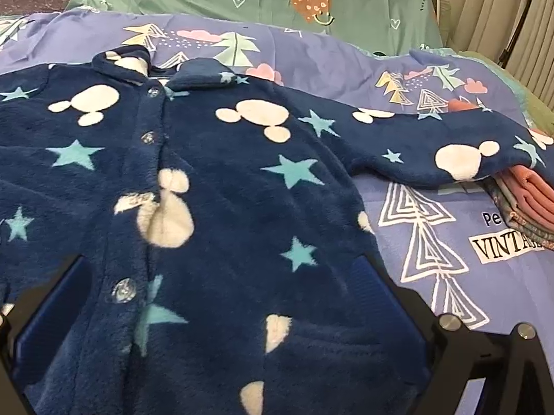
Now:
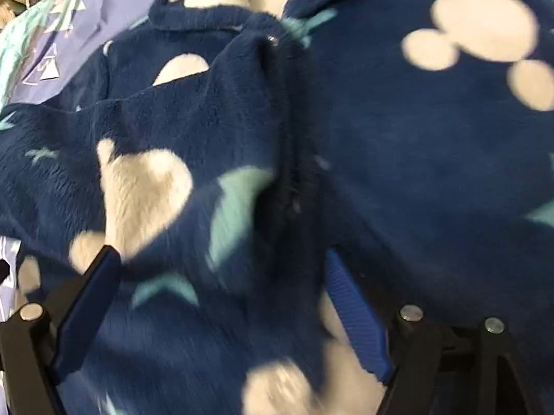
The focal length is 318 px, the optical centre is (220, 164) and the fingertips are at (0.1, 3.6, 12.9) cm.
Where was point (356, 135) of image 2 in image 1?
[183, 133]
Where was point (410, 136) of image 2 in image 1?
[208, 138]
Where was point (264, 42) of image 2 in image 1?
[152, 92]
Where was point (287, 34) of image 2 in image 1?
[164, 93]
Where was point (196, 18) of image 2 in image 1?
[121, 71]
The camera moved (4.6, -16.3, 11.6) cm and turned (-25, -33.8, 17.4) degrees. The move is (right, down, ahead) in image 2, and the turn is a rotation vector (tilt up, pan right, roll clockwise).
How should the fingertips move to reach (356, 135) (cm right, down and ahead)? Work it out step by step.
Match in image 1: (183, 133)
Lens distortion: small
Without the rotation = (183, 133) rotated by (25, 33.8, -17.4) degrees = (357, -57)
Parallax in y = -57 − 135 = -192 px
Pixels from centre = -57 − 164 = -221 px
Depth = (focal length × move down − pixels from centre × move ahead) / parallax = (318 × (-16.3) − (-221) × 11.6) / (-192) = (-5183.4 − (-2563.6)) / (-192) = -2619.8 / (-192) = 13.6 cm
Right of the camera ≈ 6.2 cm
Down from the camera ≈ -1.3 cm
From the fingertips = (right, down, depth) − fingertips = (6.2, -1.3, 13.6) − (0.1, 3.6, 12.9) = (6.1, -4.9, 0.7) cm
Between the fingers? no
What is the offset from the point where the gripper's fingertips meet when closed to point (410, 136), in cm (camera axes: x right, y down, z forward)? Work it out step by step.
Match in image 1: (208, 138)
Lens distortion: significant, but it mostly cancels in the depth
Without the rotation = (208, 138) rotated by (25, 33.8, -17.4) degrees = (394, -68)
Parallax in y = -68 − 136 = -204 px
Pixels from centre = -68 − 164 = -232 px
Depth = (focal length × move down − pixels from centre × move ahead) / parallax = (318 × (-16.3) − (-232) × 11.6) / (-204) = (-5183.4 − (-2691.2)) / (-204) = -2492.2 / (-204) = 12.2 cm
Right of the camera ≈ 8.4 cm
Down from the camera ≈ -1.2 cm
From the fingertips = (right, down, depth) − fingertips = (8.4, -1.2, 12.2) − (0.1, 3.6, 12.9) = (8.3, -4.8, -0.7) cm
Between the fingers? no
